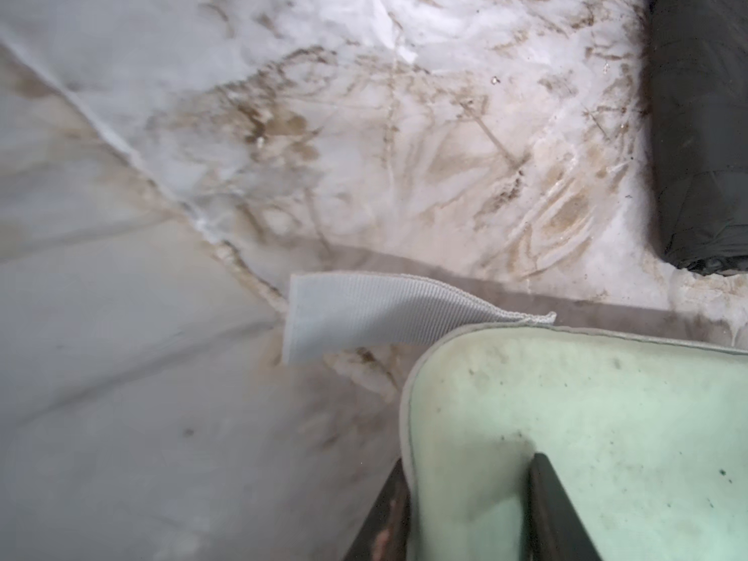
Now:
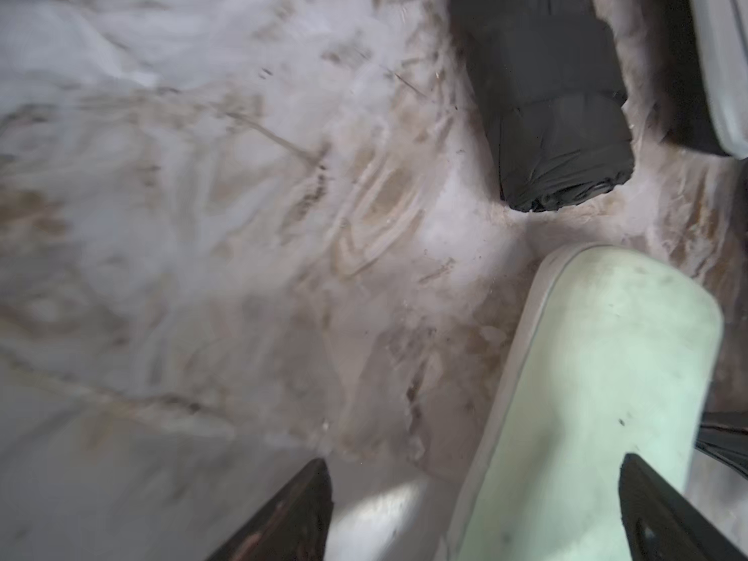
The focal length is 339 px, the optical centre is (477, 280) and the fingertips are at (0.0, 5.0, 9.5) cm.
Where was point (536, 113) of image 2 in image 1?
[733, 180]
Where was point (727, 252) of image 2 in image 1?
out of view
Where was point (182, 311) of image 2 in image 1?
[382, 261]
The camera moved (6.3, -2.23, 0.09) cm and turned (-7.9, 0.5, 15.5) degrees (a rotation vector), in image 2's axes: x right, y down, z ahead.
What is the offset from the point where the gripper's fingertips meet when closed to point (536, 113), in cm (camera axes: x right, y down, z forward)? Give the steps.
Match in image 1: (733, 180)
Lens distortion: small
Without the rotation = (733, 180) rotated by (7.9, -0.5, -15.5) degrees = (701, 58)
Disparity in x = 701 - 536 = 165 px
Pixels from centre = 701 - 477 = 224 px
Depth = (focal length * move right - pixels from centre * move ahead) / disparity = (339 * 6.3 - 224 * 0.09) / 165 = (2135.7 - 20.16) / 165 = 2115.54 / 165 = 12.8 cm
Right of the camera ~ 2.2 cm
Down from the camera ~ -5.9 cm
From the fingertips = (right, down, depth) - fingertips = (2.2, -5.9, 12.8) - (0.0, 5.0, 9.5) = (2.2, -10.9, 3.3) cm
Would the fingertips close on that exact spot? no
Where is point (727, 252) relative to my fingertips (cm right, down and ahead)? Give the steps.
Match in image 1: out of view, so can't triangulate
Estimated depth ~ 21.2 cm
Right of the camera = (x - centre x) * depth / focal length = (727 - 477) * 21.2 / 339 = 15.6 cm
Down from the camera = (y - centre y) * depth / focal length = (252 - 280) * 21.2 / 339 = -1.8 cm
From the fingertips = (right, down, depth) - fingertips = (15.6, -1.8, 21.2) - (0.0, 5.0, 9.5) = (15.6, -6.8, 11.7) cm
Would the fingertips close on that exact spot? no
